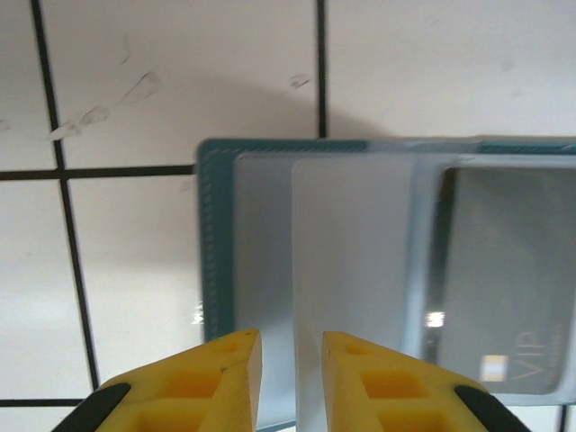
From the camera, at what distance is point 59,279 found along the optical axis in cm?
14.4

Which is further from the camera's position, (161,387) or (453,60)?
(453,60)

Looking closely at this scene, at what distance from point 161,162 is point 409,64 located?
0.096m

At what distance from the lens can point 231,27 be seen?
0.404 ft

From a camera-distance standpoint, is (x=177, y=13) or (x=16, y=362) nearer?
(x=177, y=13)

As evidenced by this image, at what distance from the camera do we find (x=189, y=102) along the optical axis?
12.9 cm

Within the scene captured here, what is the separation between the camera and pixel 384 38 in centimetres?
12.2

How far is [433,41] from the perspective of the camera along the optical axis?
12.2 centimetres

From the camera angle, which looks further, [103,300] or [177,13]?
[103,300]

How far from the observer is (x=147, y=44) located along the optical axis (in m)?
0.125

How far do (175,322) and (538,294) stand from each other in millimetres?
139

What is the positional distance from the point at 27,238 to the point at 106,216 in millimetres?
35

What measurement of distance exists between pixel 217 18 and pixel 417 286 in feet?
0.387

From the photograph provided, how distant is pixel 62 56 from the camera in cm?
12.7

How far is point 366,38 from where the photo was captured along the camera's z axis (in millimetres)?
122

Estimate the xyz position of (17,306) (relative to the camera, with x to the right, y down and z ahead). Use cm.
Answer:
(-11.3, 3.7, 14.8)

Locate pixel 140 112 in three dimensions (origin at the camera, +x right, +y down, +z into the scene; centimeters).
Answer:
(-5.3, -3.9, 13.0)
